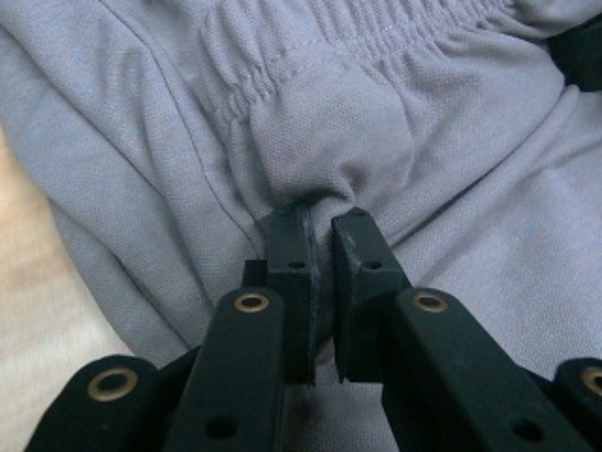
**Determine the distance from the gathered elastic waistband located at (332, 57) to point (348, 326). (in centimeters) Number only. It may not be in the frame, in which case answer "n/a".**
6.9

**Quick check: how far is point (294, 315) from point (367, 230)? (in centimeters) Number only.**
2.6

